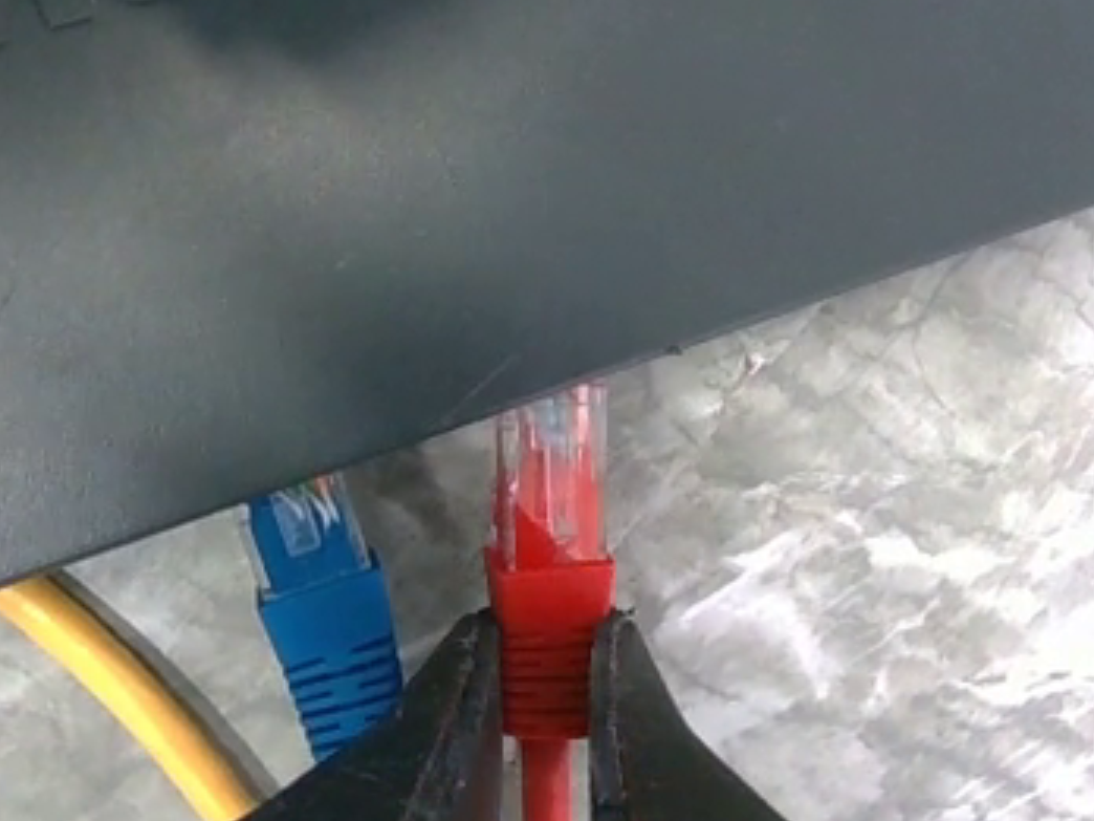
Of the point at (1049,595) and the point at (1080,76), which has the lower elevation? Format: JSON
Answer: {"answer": "point at (1049,595)"}
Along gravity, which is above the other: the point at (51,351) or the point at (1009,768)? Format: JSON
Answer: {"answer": "point at (51,351)"}
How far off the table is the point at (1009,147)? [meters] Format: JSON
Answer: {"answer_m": 0.026}
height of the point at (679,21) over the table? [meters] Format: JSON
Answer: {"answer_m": 0.026}
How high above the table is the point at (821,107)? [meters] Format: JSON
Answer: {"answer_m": 0.026}
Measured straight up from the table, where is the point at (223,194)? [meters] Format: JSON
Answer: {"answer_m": 0.027}
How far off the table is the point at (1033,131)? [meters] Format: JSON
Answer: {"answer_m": 0.026}
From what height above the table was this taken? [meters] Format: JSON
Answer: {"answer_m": 0.147}
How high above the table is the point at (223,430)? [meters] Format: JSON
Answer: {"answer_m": 0.027}
